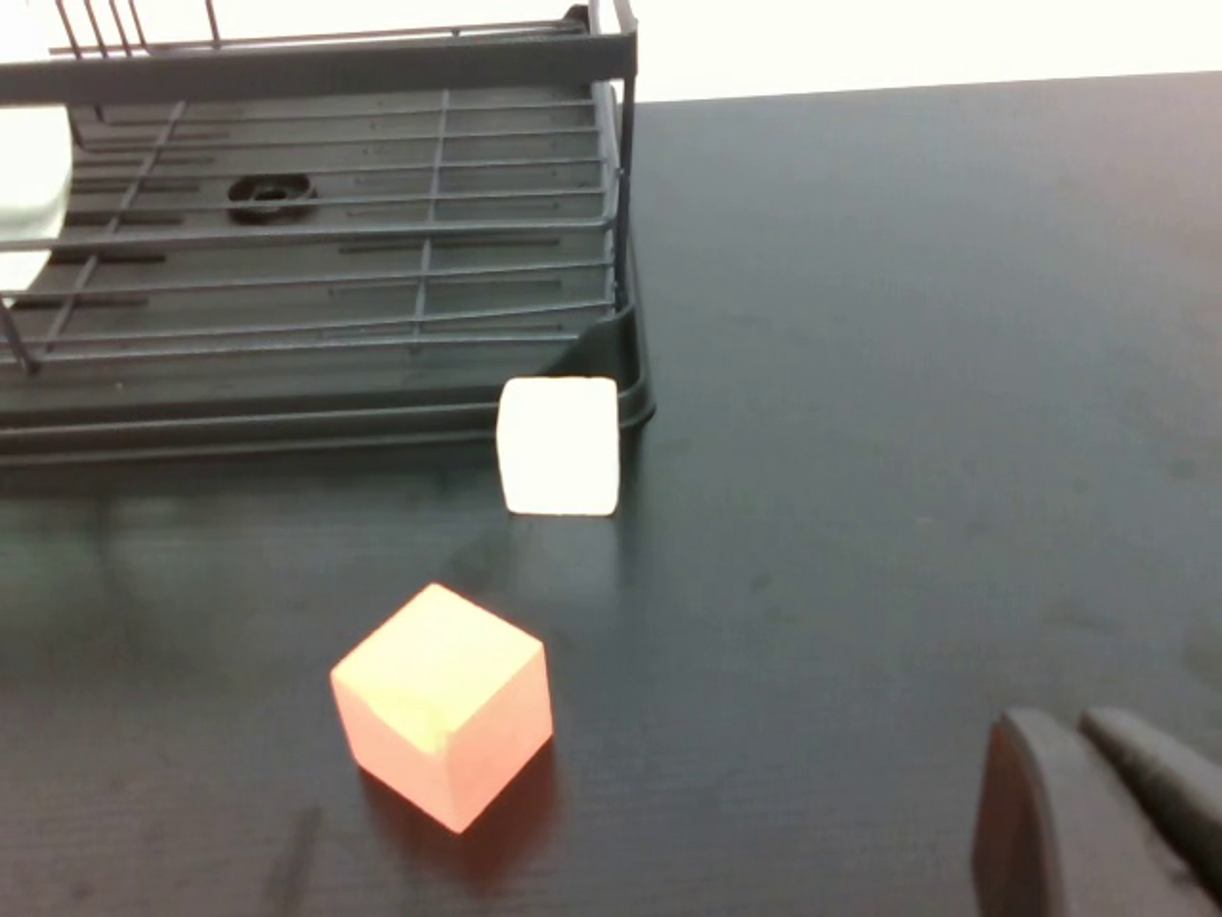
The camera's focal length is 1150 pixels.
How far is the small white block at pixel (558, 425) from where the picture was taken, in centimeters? 35.9 centimeters
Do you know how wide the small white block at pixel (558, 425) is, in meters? 0.037 meters
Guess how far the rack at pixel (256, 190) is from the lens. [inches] 20.6 inches
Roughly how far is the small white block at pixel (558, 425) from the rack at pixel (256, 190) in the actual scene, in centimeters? 24.5 centimeters
